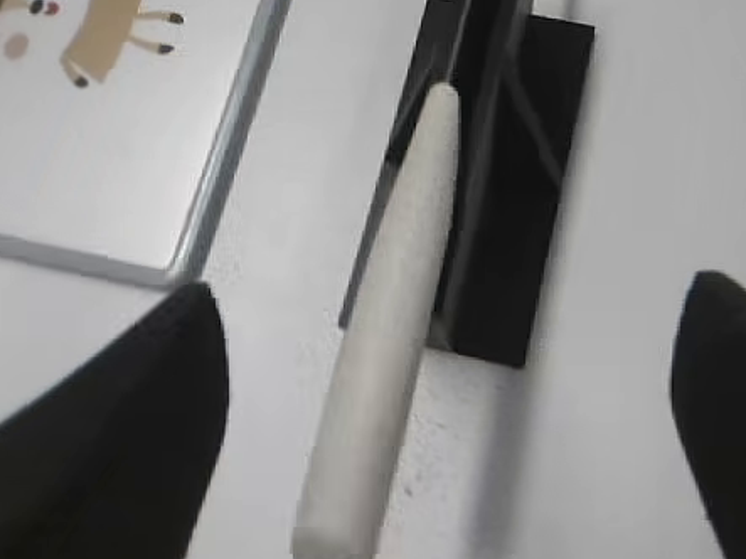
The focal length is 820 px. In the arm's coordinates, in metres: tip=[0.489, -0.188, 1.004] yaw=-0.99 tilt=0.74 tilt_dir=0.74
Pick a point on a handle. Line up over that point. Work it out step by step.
Handle: at (383, 388)
Going straight down, the gripper lands at: (525, 399)
Offset right in the picture ≈ -0.026 m
Offset up in the picture ≈ -0.002 m
Picture right, in the arm's axes = (cos(yaw), sin(yaw)) = (cos(-0.99), sin(-0.99)) = (0.549, -0.836)
Picture up, in the arm's axes = (-sin(yaw), cos(yaw)) = (0.836, 0.549)
Move = offset right × picture right + offset up × picture up = -0.026 × (0.549, -0.836) + (-0.002) × (0.836, 0.549) = (-0.016, 0.021) m
Target = tip + move = (0.489, -0.188) + (-0.016, 0.021) = (0.473, -0.167) m
Distance to move = √((-0.016)² + 0.021²) = 0.026 m
Lined up before moving (within 0.02 m)? 0.026 ≥ 0.02, so no
